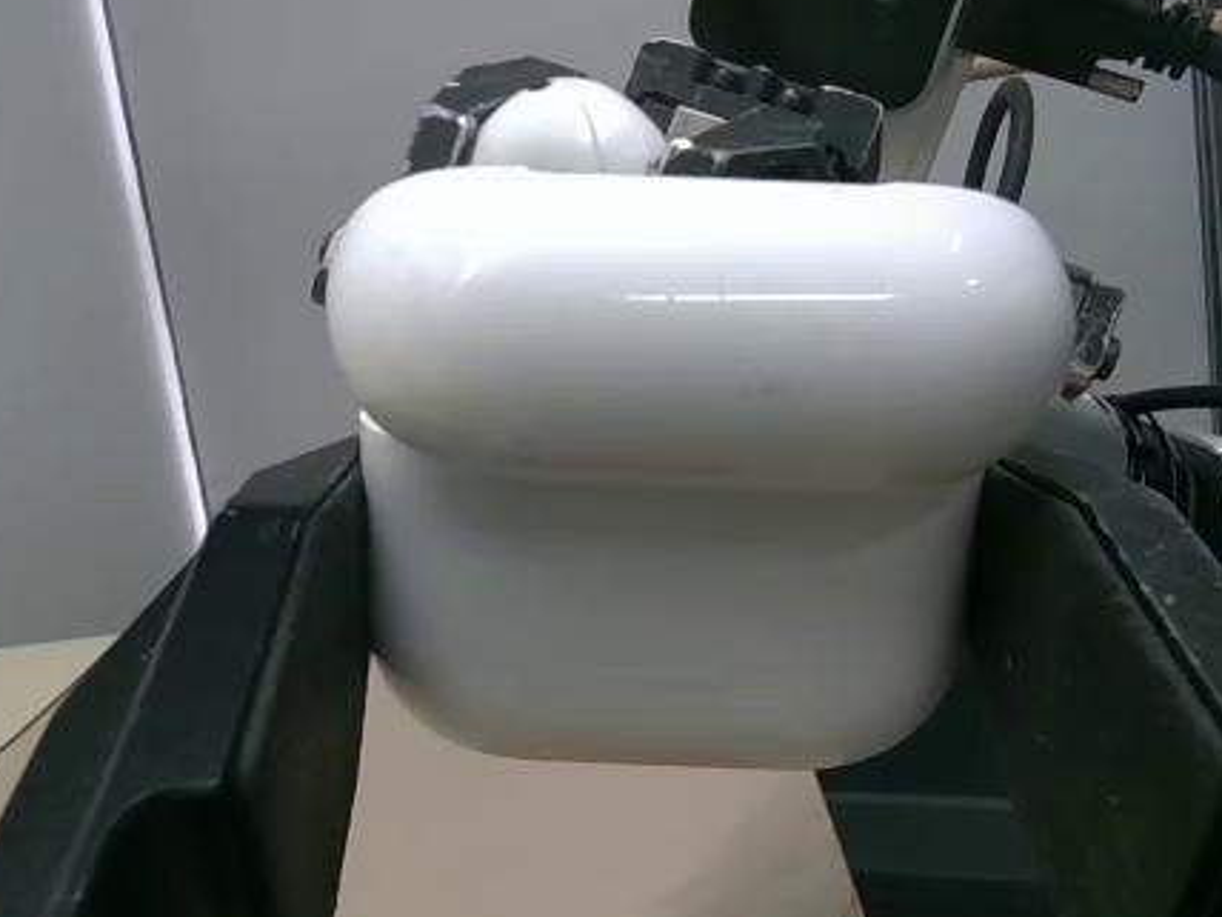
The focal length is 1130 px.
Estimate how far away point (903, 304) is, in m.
0.07
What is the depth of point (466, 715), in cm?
9.0
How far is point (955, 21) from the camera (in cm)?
16.5
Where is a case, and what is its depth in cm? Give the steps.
Location: (698, 475)
Edge pixels: (361, 455), (980, 483)
Size in pixels = sqrt((980 - 361)^2 + (483 - 455)^2) = 620 px
Actual size: about 4.7 cm
Depth = focal length * actual size / size in pixels = 1130 * 4.7 / 620 = 8.6 cm
